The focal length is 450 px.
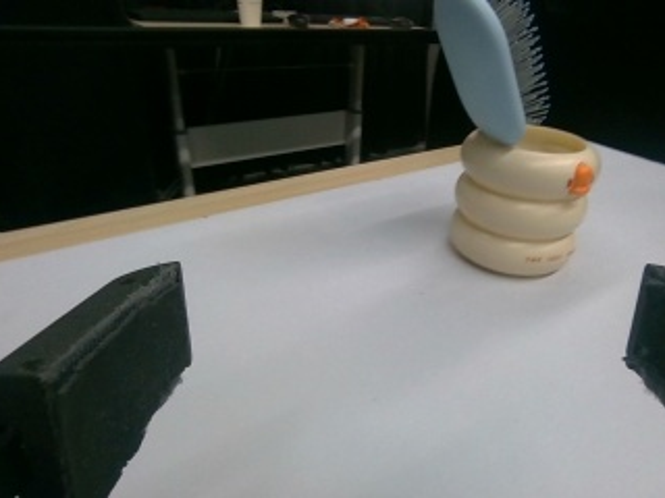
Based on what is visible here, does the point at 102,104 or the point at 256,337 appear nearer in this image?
the point at 256,337

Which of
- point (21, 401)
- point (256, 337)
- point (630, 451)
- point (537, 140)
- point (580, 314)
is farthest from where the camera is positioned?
point (537, 140)

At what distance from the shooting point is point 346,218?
0.429 meters

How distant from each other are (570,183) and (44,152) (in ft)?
4.672

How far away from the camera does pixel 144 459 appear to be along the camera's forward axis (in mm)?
211

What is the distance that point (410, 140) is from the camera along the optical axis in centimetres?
244.2

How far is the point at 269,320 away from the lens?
297 mm

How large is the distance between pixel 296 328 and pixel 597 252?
0.281 m

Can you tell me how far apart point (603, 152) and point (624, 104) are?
0.629 meters

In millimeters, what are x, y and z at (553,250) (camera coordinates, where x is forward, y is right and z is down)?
(328, 167, 1)

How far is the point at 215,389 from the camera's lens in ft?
0.812

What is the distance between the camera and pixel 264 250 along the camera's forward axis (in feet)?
1.232

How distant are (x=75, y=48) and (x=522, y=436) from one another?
105.9cm

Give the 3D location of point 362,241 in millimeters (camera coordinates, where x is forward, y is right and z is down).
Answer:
(390, 27, -6)

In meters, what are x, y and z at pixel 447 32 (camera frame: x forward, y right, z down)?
(0.280, 0.073, -0.138)

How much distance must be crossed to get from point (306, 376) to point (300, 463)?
54 mm

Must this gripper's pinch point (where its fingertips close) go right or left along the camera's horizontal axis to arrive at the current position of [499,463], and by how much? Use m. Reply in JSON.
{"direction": "right", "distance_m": 0.061}

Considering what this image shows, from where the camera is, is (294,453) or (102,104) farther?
(102,104)

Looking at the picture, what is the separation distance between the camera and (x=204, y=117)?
1721 millimetres

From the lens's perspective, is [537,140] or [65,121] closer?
[537,140]

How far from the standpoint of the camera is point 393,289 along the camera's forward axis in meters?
0.330

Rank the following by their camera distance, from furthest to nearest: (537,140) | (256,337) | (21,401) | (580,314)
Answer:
(537,140) > (580,314) > (256,337) > (21,401)

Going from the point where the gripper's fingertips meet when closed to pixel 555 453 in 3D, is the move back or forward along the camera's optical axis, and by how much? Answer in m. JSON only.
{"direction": "forward", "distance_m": 0.100}

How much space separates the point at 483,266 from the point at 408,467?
0.187 meters

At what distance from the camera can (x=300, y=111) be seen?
1878 millimetres

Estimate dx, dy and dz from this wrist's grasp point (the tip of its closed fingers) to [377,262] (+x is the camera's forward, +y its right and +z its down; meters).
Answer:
(0.250, 0.018, 0.003)

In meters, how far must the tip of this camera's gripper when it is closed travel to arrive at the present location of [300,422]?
0.146
